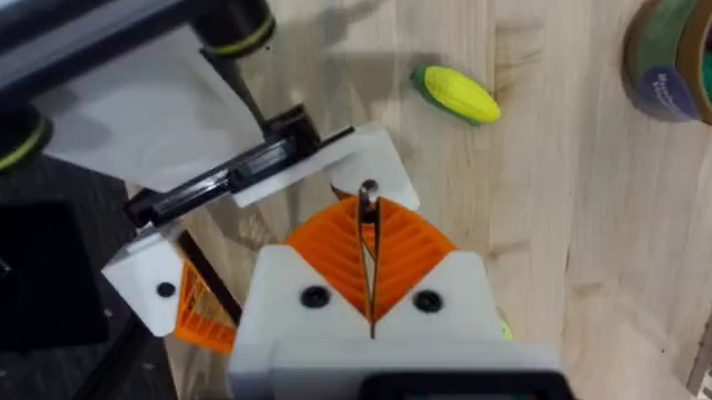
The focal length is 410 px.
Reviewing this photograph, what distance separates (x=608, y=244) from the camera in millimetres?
450

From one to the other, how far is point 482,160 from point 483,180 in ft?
0.070

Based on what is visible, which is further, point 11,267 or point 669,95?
point 11,267

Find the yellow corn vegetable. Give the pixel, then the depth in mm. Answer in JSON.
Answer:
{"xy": [458, 94], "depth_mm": 359}

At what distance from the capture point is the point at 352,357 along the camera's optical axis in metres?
0.105

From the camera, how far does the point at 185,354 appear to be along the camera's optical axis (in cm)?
45.8

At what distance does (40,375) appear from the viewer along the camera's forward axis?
1456mm

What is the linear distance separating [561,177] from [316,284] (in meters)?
0.360

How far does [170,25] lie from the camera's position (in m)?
0.085

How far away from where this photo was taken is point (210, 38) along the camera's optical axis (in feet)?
0.319

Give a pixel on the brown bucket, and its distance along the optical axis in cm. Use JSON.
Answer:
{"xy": [671, 55], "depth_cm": 32.4}

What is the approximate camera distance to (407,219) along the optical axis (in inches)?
7.04

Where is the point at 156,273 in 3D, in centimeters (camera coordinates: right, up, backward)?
(-11.0, -4.1, -22.9)

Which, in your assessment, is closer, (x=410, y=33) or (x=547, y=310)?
(x=410, y=33)

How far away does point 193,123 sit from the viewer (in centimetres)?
15.8

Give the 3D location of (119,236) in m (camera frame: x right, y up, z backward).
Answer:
(-0.757, -0.118, -1.322)

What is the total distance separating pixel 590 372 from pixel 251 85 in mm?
516

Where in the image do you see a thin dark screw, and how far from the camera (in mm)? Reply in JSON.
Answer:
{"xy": [366, 200], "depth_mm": 190}

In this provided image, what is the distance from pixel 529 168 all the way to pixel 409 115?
0.452 ft

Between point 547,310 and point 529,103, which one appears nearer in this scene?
point 529,103
